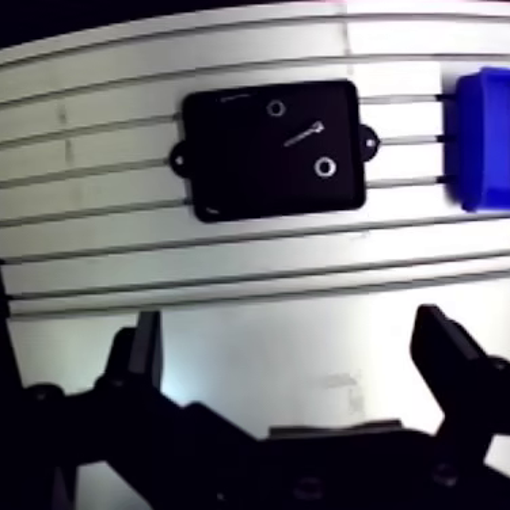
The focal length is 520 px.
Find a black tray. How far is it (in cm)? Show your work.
Pixel: (236, 183)
Edge pixels: (168, 160), (379, 141)
Apparent size = √((379 − 168)² + (160 − 141)²) = 212 px
Physical size ≈ 24.6 cm
Depth = focal length × physical size / apparent size = 520 × 24.6 / 212 = 60.3 cm
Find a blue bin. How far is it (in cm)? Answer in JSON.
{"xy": [468, 143], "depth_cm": 53.3}
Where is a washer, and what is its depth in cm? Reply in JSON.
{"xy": [324, 170], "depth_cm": 58.2}
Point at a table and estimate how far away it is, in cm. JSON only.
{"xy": [102, 244], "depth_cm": 63.9}
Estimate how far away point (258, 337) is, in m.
0.64
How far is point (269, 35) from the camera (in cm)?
55.6
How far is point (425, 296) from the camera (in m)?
0.61
